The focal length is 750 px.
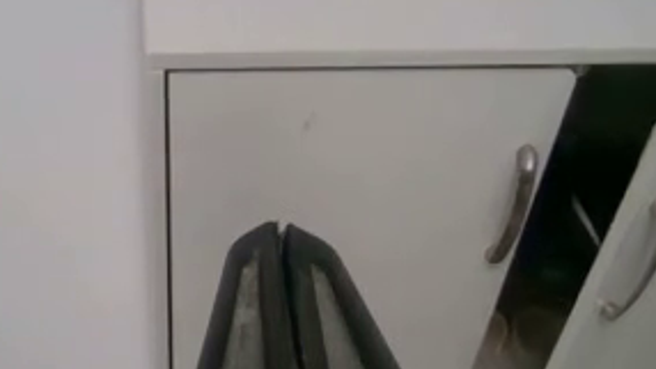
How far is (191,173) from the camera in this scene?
0.423 m

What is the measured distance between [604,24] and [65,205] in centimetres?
51.1

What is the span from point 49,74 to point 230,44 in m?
0.335

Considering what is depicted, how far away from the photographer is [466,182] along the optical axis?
483 mm

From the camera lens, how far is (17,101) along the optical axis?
671mm

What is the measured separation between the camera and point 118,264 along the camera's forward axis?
80.0cm

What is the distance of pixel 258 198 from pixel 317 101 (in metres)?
0.068

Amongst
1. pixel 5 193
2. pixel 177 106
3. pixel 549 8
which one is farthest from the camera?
pixel 5 193

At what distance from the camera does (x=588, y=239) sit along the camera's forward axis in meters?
0.652

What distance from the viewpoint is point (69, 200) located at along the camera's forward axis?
29.08 inches

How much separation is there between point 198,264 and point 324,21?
0.531 feet

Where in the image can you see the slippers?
(496, 356)

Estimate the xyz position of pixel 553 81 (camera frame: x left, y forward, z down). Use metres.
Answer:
(-0.126, 0.460, -0.057)

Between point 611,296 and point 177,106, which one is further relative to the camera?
point 611,296

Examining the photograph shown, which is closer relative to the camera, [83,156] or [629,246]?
[629,246]

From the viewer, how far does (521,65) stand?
45.0 centimetres

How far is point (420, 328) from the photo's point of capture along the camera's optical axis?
1.807ft

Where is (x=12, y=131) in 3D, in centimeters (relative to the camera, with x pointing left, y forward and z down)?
(29.9, 68.4, -5.2)
